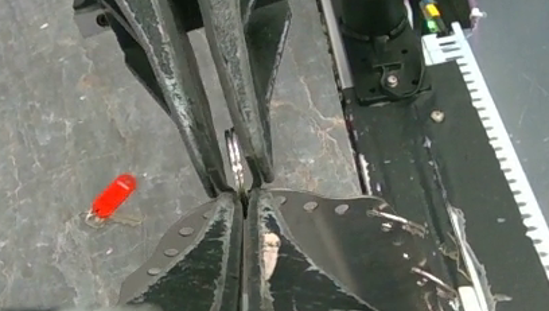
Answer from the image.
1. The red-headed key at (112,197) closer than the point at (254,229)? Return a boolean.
false
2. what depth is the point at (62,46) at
66.4 centimetres
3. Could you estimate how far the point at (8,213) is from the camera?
54.5 centimetres
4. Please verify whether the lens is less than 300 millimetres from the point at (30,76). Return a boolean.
false
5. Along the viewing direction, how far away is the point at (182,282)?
9.0 centimetres
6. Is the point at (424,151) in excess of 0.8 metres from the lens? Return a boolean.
false
